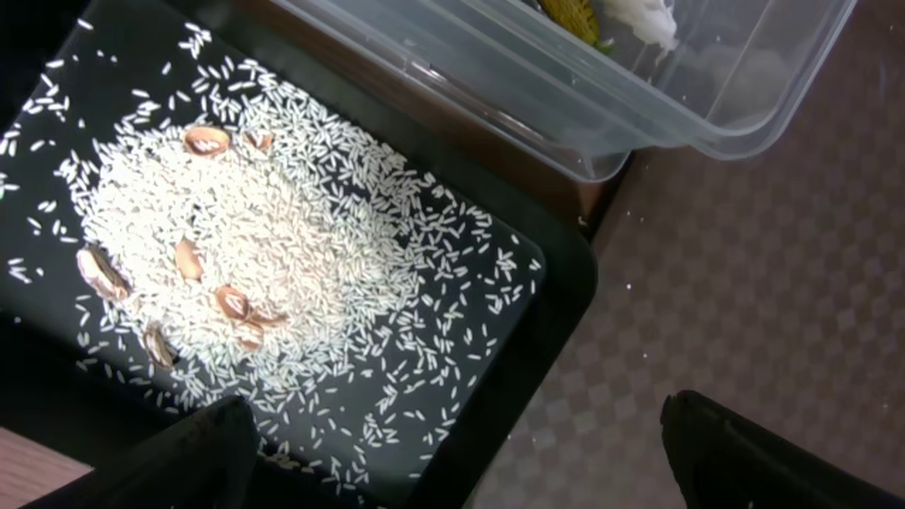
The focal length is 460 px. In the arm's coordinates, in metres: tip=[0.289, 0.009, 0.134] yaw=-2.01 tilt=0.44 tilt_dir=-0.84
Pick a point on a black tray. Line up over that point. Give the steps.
Black tray: pixel (501, 396)
Going straight down, the gripper lands at: (404, 306)
Offset right in the picture ≈ 0.049 m
Offset up in the picture ≈ -0.045 m
Picture right, in the arm's axes = (cos(yaw), sin(yaw)) = (cos(-2.01), sin(-2.01)) = (-0.425, -0.905)
Picture up, in the arm's axes = (-sin(yaw), cos(yaw)) = (0.905, -0.425)
Move = offset right × picture right + offset up × picture up = 0.049 × (-0.425, -0.905) + (-0.045) × (0.905, -0.425) = (-0.062, -0.025) m
Target = tip + move = (0.289, 0.009) + (-0.062, -0.025) = (0.227, -0.016) m
Distance to move = √((-0.062)² + (-0.025)²) = 0.067 m
Lined up before moving (within 0.02 m)? 0.067 ≥ 0.02, so no
